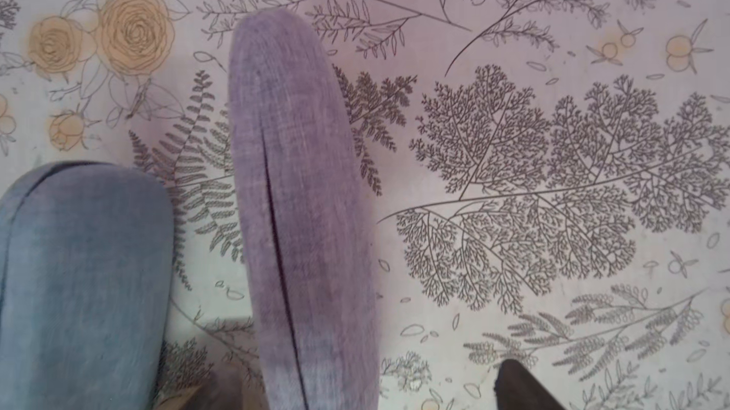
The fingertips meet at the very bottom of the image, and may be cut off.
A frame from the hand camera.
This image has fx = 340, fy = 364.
Determine the lateral and vertical displacement of the end effector required to align it with the light blue case at (63,313) in the gripper frame. Use cm. Roughly is fine.
Left: 10cm, up: 0cm.
What's the approach distance from the fingertips to the light blue case at (63,313) (cm)? Roughly is fine.
2cm.
